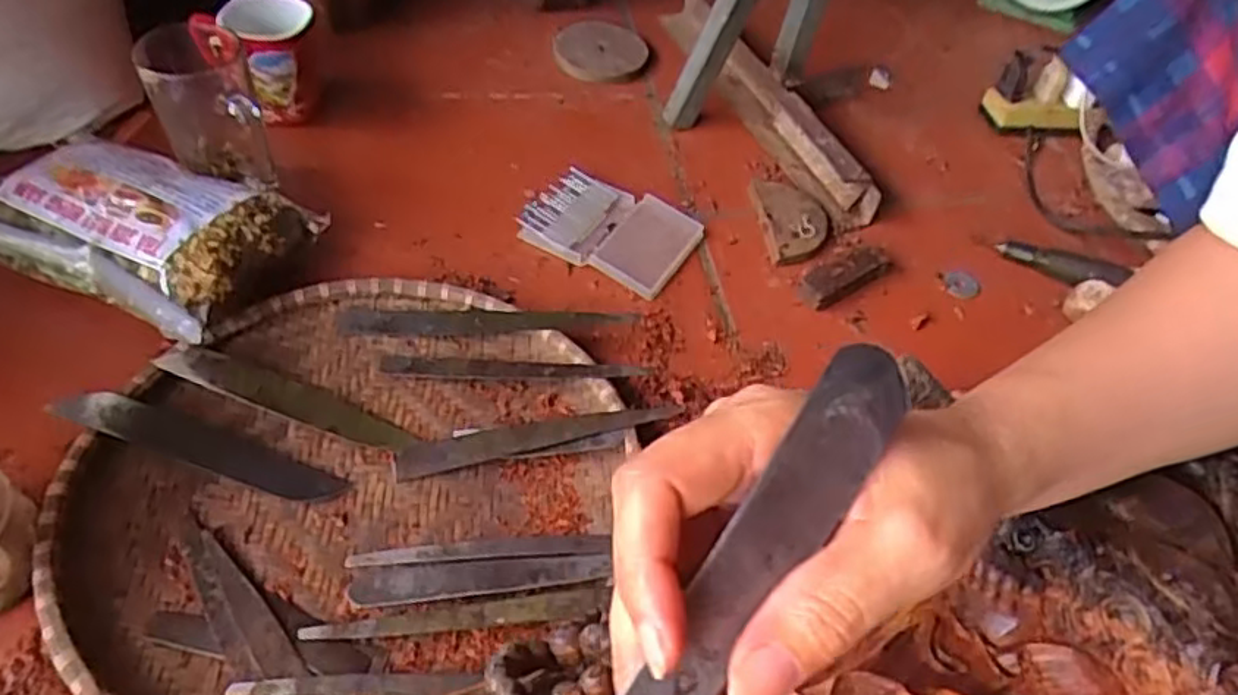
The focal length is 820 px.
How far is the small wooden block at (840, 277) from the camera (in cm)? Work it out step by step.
Opposite edges: (802, 297), (882, 248)
Physical size ≈ 7.8 cm
Apparent size = √((882 - 802)² + (297 - 248)²) = 94 px
Depth = focal length × physical size / apparent size = 820 × 7.8 / 94 = 68.0 cm
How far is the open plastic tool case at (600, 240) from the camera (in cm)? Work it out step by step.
Opposite edges: (537, 195), (683, 264)
Physical size ≈ 13.7 cm
Apparent size = √((683 - 537)² + (264 - 195)²) = 161 px
Depth = focal length × physical size / apparent size = 820 × 13.7 / 161 = 69.8 cm
